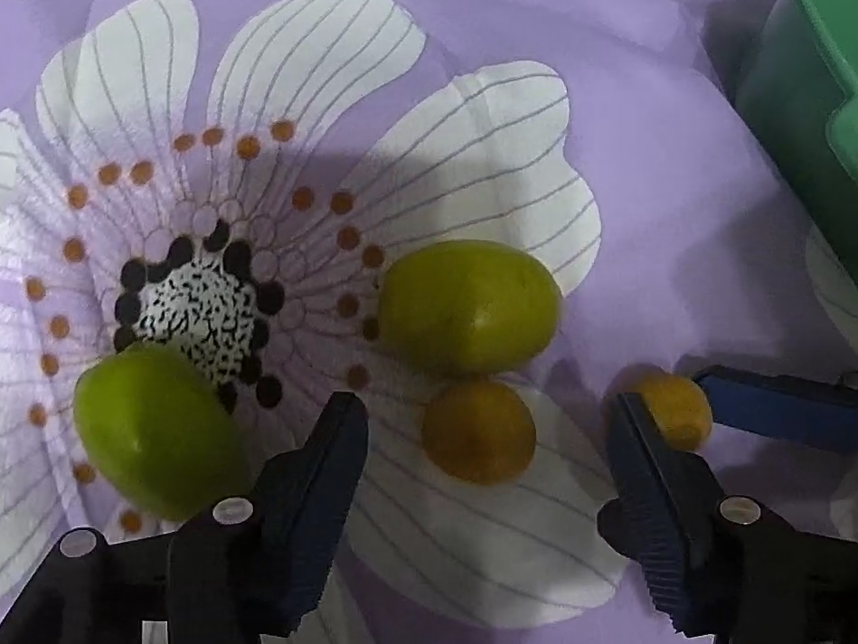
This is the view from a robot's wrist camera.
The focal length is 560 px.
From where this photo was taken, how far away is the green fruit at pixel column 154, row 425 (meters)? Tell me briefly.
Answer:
Maybe 0.093 meters.
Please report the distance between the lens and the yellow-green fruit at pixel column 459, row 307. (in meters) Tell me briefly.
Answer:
Maybe 0.125 meters.
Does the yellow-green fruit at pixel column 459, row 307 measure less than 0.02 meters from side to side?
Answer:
No.
